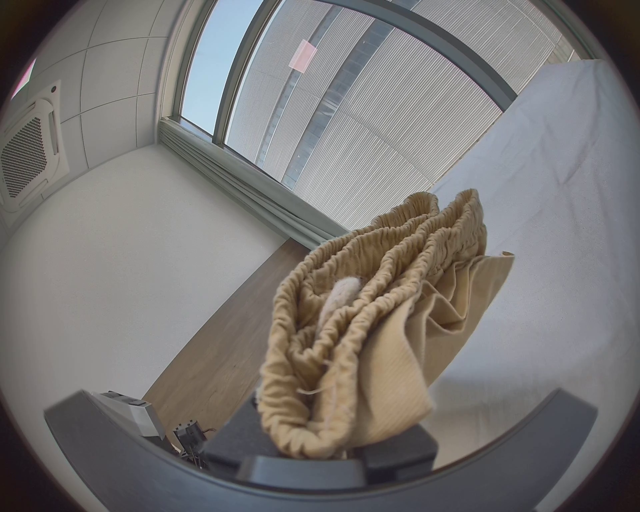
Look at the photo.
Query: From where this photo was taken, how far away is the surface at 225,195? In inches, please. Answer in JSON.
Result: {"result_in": 54.8}
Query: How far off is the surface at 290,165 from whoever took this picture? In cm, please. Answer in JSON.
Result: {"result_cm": 111.3}
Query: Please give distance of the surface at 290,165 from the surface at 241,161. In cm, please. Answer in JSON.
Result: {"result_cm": 43.4}
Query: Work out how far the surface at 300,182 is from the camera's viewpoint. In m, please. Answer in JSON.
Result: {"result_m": 1.166}
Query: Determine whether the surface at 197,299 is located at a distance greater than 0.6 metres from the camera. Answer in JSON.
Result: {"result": true}
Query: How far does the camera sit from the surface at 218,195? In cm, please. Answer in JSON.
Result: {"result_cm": 135.2}
